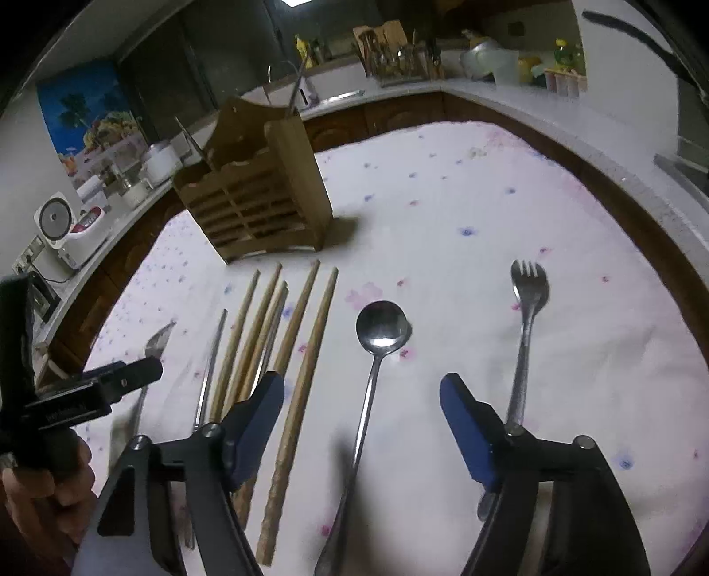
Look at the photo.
Operator: How far does the spork @ (527, 310) lie from the point of view of this shot?
Robot: Around 158 millimetres
Operator: In this picture, how far from the camera is the spoon @ (377, 355)?
Robot: Around 175 millimetres
Operator: Work out how far the surface at (559, 340) is from the camera's viewpoint.
Robot: Around 139 millimetres
Operator: Find the depth of the surface at (548, 293).
Robot: Around 161 millimetres
